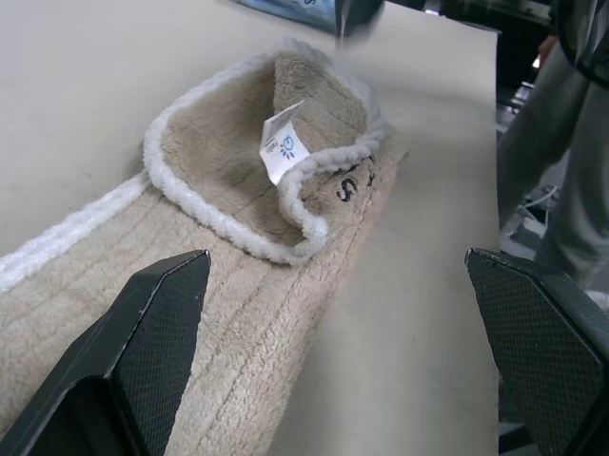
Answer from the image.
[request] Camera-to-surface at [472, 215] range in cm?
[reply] 22.6 cm
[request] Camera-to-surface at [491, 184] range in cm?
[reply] 25.8 cm
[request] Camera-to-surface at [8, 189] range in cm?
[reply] 17.1 cm
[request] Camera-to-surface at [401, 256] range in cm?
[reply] 18.6 cm
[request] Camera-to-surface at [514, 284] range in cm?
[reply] 7.9 cm
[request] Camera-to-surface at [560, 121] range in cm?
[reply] 87.6 cm
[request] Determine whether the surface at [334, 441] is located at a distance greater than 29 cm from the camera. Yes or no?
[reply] No
